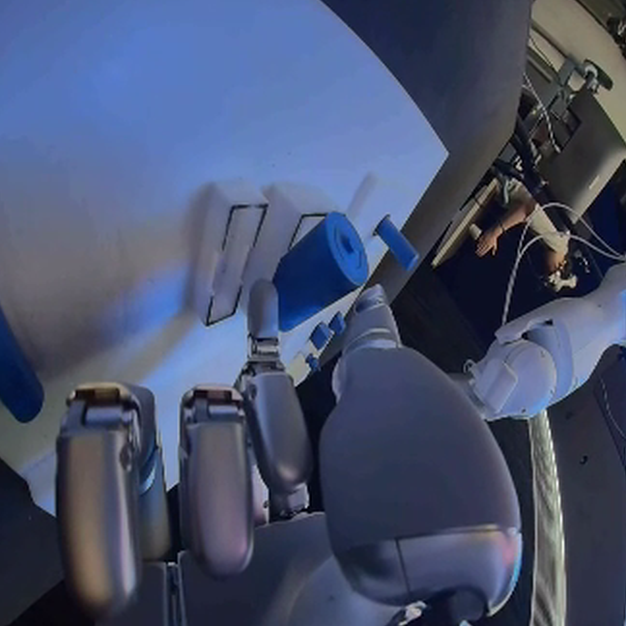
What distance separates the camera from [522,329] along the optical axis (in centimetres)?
29.2

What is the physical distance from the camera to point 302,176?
12.9 centimetres

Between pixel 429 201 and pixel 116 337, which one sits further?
pixel 429 201

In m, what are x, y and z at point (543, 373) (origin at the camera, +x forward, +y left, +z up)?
(0.249, -0.292, -0.049)

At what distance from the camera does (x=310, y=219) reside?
0.397 feet

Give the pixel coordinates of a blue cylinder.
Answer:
(321, 269)

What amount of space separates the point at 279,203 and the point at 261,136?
2.4cm

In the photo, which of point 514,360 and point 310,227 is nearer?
point 310,227

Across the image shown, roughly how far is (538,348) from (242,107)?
0.370 metres

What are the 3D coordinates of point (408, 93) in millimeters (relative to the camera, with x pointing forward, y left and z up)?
(146, -61, 117)

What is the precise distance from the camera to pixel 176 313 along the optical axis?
121mm

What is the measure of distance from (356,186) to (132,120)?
0.142 meters

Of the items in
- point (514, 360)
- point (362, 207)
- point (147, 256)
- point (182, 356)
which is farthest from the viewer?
point (514, 360)

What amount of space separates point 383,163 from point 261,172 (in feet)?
0.363

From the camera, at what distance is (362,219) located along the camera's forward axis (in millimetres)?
209

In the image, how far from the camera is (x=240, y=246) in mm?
109

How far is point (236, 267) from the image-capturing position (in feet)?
0.384

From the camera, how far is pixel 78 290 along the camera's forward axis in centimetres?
7.0
